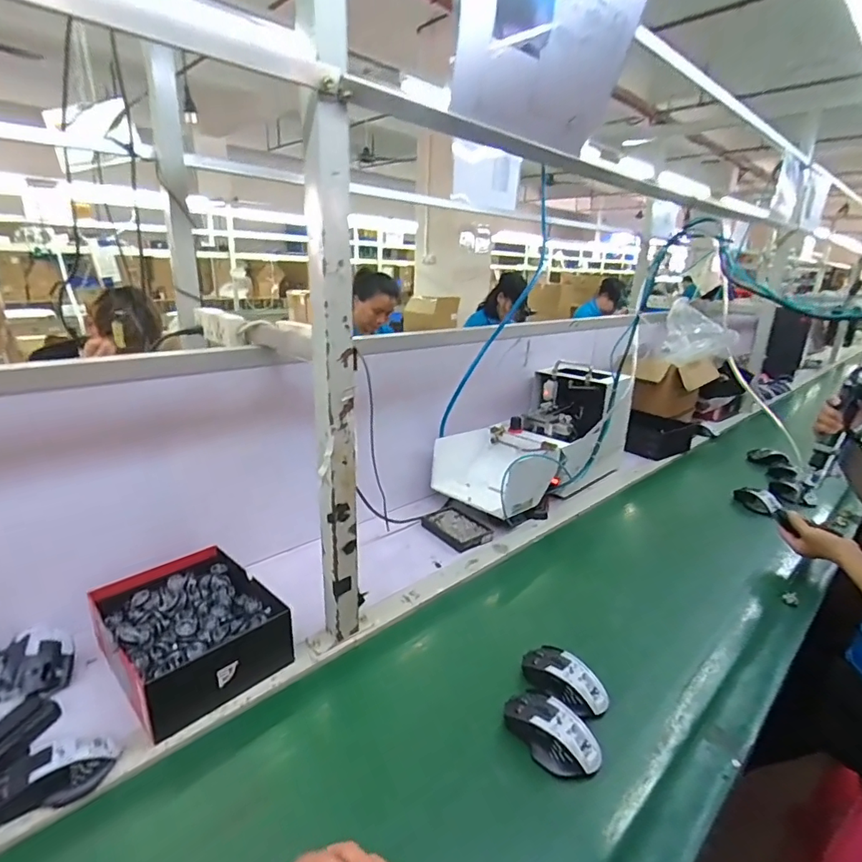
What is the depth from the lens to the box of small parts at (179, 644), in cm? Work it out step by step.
Opposite edges: (125, 696), (287, 607)
Real size across the view ≈ 26.1 cm
Apparent size = √((287 - 125)² + (696 - 607)²) = 185 px
Focal length ≈ 490 px
Distance from the camera = focal length × real size / apparent size = 490 × 26.1 / 185 = 69.1 cm
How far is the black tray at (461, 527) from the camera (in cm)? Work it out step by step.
Opposite edges: (429, 514), (483, 544)
Real size across the view ≈ 13.4 cm
Apparent size = √((483 - 429)² + (544 - 514)²) = 62 px
Distance from the camera = focal length × real size / apparent size = 490 × 13.4 / 62 = 105.9 cm
